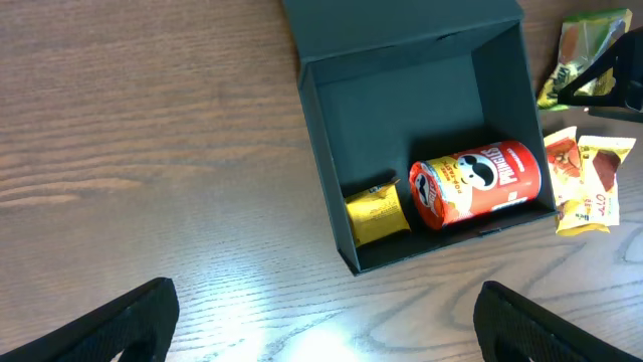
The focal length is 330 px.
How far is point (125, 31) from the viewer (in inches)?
12.47

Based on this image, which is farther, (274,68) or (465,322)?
(465,322)

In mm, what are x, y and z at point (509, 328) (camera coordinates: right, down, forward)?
(45, 35, 78)

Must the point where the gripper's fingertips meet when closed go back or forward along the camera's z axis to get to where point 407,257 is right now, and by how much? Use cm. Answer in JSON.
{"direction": "forward", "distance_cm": 18.4}

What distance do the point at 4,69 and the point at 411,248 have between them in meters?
0.41

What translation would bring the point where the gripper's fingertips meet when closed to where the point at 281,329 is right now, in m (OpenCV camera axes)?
(-0.044, 0.125, 0.255)

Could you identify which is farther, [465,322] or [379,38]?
[465,322]

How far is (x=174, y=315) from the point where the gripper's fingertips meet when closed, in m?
0.04

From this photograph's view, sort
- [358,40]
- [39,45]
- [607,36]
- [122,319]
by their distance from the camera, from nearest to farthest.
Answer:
[122,319], [358,40], [39,45], [607,36]

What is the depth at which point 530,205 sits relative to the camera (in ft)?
1.05

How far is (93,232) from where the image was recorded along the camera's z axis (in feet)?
1.05

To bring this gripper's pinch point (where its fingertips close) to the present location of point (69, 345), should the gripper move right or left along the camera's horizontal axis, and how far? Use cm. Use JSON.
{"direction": "left", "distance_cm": 4.5}

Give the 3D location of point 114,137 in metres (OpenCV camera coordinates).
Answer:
(-0.207, -0.044, 0.320)

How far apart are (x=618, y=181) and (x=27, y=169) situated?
0.65m

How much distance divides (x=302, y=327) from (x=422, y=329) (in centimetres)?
13.7

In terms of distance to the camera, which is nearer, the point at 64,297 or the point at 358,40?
the point at 358,40

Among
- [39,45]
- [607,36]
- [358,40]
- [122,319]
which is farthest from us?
[607,36]

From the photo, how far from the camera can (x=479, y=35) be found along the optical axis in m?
0.30

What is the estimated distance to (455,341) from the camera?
0.38 meters

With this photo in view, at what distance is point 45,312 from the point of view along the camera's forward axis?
0.32 meters

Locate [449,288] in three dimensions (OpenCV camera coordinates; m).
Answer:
(0.144, 0.122, 0.372)

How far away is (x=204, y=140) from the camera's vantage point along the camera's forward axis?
0.33 meters

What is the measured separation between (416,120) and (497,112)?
0.08 metres

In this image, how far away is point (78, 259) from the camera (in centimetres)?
32.1

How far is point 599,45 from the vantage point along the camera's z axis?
0.34 metres

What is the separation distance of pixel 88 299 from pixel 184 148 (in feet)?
0.58

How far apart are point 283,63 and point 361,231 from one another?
189mm
